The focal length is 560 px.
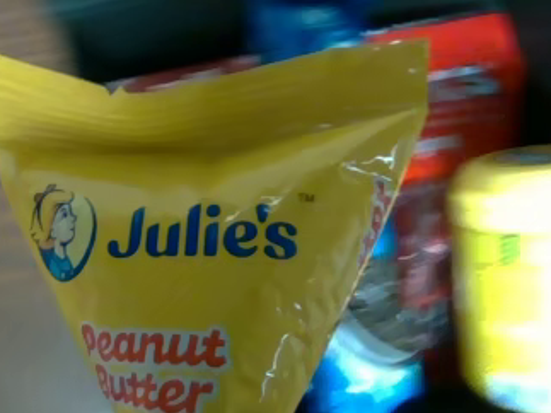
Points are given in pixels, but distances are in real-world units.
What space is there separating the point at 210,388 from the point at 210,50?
0.201 meters

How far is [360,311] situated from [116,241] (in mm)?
145

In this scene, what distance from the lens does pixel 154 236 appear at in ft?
0.237

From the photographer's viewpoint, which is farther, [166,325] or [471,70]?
[471,70]

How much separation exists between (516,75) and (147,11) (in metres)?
0.164

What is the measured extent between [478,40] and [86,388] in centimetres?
25.0

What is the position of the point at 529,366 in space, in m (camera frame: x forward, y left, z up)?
(0.204, -0.088, -0.056)

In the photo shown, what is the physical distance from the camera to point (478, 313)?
21.2 cm

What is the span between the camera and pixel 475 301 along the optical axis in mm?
212

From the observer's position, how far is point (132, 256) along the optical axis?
0.235 ft

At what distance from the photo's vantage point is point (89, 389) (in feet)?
0.887

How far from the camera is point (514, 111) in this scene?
0.872 ft

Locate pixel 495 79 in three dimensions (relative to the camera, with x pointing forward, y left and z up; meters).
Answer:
(0.265, -0.096, 0.056)

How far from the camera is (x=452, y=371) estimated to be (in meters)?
0.244

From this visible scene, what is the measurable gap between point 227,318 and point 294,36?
16.3 cm

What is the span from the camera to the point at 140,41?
22.6 cm

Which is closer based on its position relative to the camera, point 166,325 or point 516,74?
point 166,325

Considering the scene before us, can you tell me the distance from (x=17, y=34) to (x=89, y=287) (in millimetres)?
245

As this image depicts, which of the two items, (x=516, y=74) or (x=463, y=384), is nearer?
(x=463, y=384)

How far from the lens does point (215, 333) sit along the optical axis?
0.069m

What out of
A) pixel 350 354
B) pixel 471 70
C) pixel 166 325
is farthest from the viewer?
pixel 471 70

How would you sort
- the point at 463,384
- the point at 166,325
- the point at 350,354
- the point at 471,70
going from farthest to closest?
the point at 471,70 > the point at 463,384 > the point at 350,354 > the point at 166,325

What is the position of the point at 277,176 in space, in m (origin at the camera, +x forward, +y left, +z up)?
(0.076, 0.000, 0.004)
